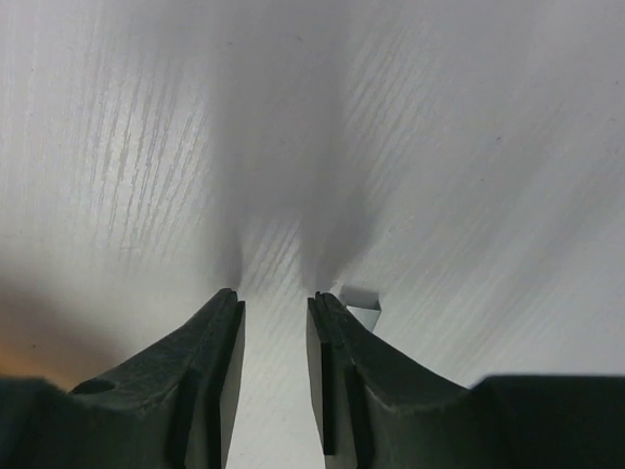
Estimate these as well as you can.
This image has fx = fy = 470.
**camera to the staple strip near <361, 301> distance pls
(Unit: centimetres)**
16.0

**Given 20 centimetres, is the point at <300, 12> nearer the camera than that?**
Yes

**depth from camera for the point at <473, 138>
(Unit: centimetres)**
13.2

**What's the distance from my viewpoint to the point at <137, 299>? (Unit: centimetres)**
15.1

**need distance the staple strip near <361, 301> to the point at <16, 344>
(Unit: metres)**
0.121

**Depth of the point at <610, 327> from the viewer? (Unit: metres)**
0.177

